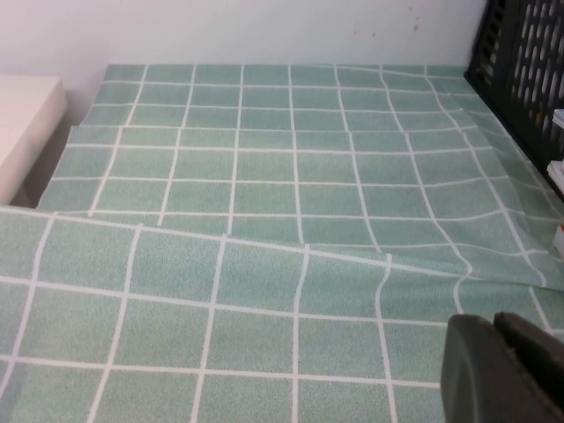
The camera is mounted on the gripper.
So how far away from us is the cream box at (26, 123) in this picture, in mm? 483 mm
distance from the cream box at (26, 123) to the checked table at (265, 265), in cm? 30 cm
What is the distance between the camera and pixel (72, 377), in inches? 11 in
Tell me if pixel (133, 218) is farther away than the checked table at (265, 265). yes
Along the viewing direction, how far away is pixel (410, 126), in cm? 49 cm
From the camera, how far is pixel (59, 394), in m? 0.27 m
